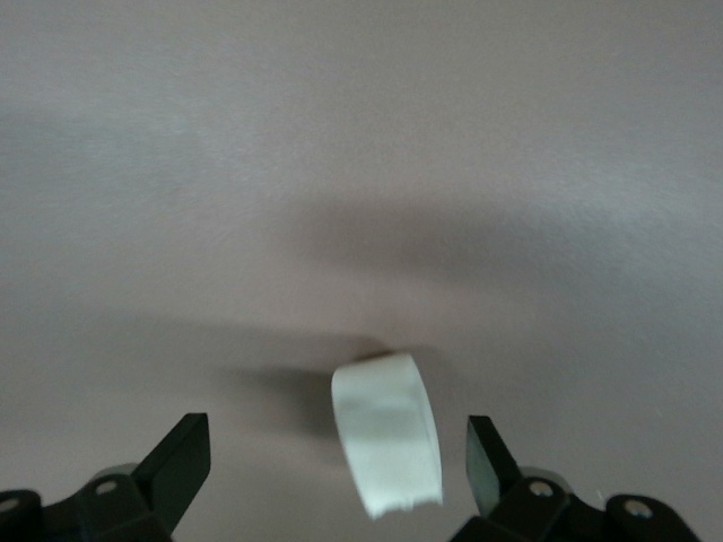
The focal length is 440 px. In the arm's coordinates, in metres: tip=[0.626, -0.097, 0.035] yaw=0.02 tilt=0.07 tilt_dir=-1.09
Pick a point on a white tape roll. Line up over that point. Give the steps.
White tape roll: at (388, 435)
Going straight down, the gripper lands at: (338, 432)
Gap right in the picture ~ 0.019 m
Gap up in the picture ~ -0.001 m
Picture right, in the arm's axes = (cos(yaw), sin(yaw)) = (cos(0.02), sin(0.02)) = (1.000, 0.020)
Picture up, in the arm's axes = (-sin(yaw), cos(yaw)) = (-0.020, 1.000)
Move = gap right * picture right + gap up * picture up = 0.019 * (1.000, 0.020) + (-0.001) * (-0.020, 1.000) = (0.019, -0.001) m
New position = tip + move = (0.626, -0.097) + (0.019, -0.001) = (0.645, -0.098) m
Distance to move = sqrt(0.019**2 + (-0.001)**2) = 0.019 m
Lined up to begin with (within 0.02 m)? 0.019 < 0.02, so yes
